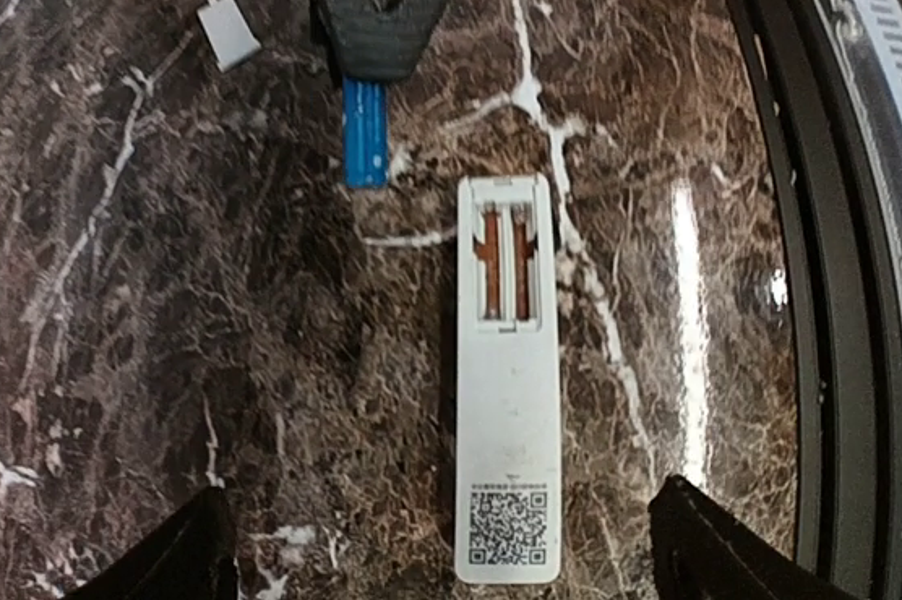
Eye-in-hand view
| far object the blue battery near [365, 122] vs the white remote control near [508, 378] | The white remote control. |
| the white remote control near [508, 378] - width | 3 centimetres. |
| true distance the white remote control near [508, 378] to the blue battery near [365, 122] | 10 centimetres. |
